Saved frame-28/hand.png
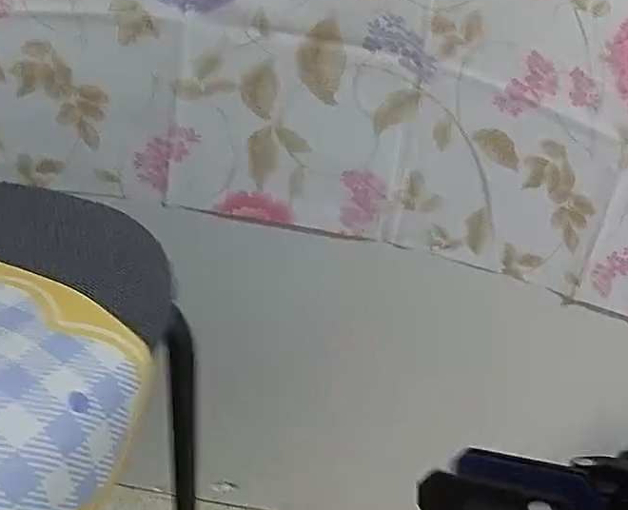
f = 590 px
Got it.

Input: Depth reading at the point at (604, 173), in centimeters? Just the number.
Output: 57.3
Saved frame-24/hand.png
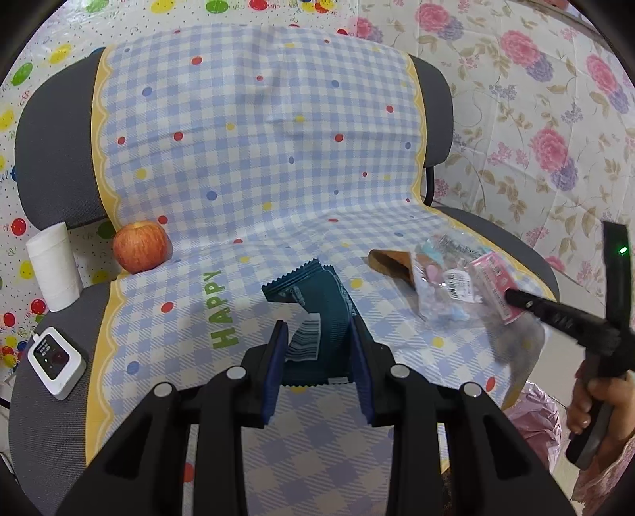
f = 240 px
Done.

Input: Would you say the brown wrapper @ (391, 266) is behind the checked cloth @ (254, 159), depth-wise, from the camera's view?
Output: no
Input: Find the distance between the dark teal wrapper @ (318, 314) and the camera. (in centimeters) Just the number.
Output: 11.4
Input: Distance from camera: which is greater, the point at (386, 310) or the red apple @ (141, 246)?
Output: red apple @ (141, 246)
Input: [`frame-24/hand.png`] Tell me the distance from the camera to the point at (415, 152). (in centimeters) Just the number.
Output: 43.2
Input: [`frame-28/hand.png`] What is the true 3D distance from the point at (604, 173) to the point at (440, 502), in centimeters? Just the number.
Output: 51.2
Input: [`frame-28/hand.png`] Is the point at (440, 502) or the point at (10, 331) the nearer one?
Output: point at (440, 502)
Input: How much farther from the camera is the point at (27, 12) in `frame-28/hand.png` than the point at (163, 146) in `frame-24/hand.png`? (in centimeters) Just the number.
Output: 23.5
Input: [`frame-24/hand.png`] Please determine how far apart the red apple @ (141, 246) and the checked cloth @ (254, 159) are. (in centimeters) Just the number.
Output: 19.4
